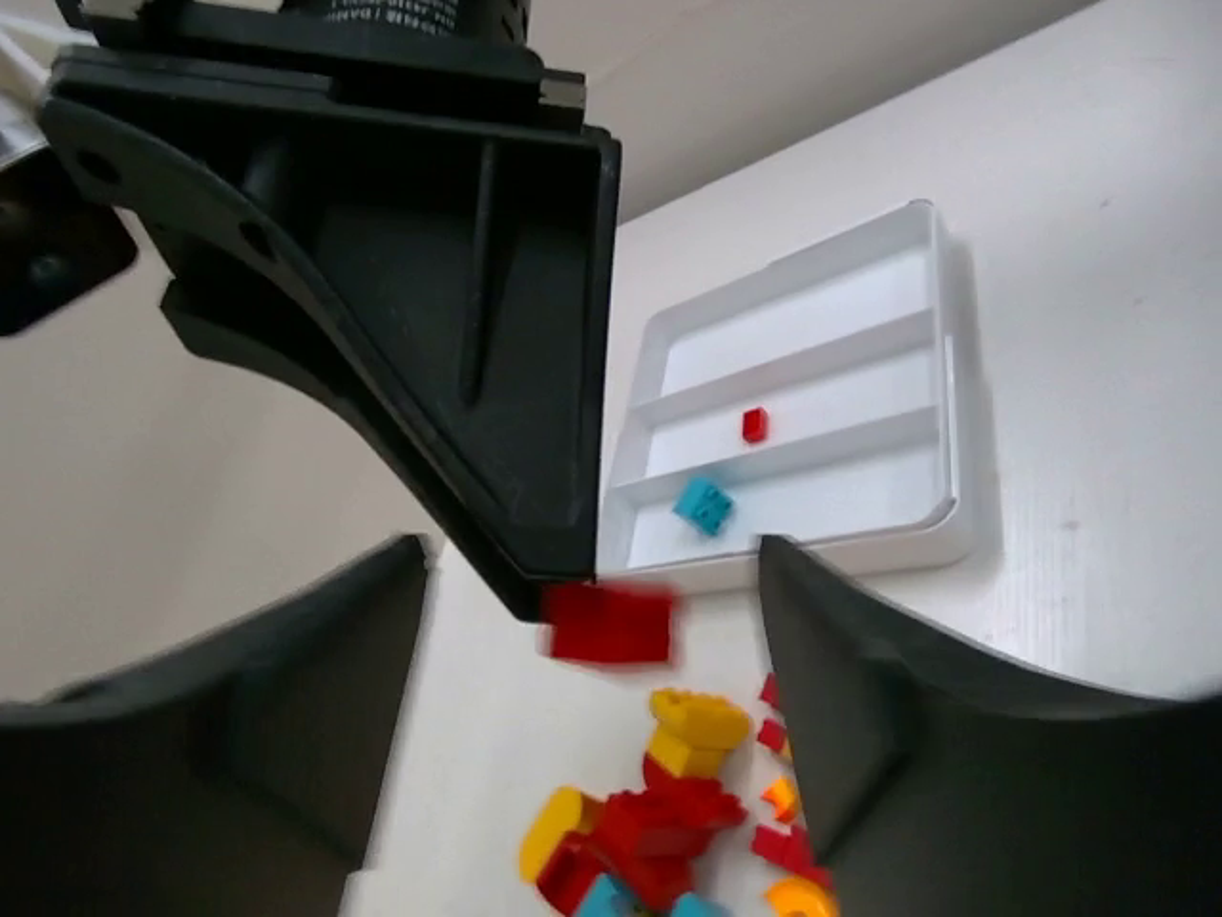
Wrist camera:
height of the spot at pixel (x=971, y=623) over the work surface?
0 mm.
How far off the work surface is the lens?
410 mm.
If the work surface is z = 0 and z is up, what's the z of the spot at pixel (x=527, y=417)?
345 mm.
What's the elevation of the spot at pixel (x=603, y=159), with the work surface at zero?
355 mm.
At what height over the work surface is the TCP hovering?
314 mm.
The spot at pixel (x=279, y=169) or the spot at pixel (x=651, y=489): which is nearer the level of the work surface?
The spot at pixel (x=651, y=489).
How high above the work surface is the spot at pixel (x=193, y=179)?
401 mm.
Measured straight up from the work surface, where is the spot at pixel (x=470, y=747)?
0 mm.
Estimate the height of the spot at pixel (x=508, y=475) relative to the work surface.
344 mm.
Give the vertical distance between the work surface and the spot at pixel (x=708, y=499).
30 mm.
